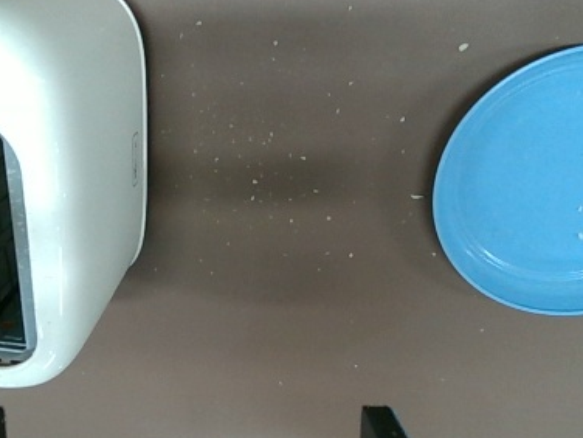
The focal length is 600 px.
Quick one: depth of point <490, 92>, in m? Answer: Approximately 0.401 meters.
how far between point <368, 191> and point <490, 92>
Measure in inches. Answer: ~4.3 inches
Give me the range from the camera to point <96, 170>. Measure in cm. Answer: Roughly 32.1 centimeters from the viewpoint.
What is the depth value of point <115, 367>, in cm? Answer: About 53.5 centimeters.
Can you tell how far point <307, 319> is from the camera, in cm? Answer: It's about 50.5 centimeters away.
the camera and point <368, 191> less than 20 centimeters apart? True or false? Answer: false
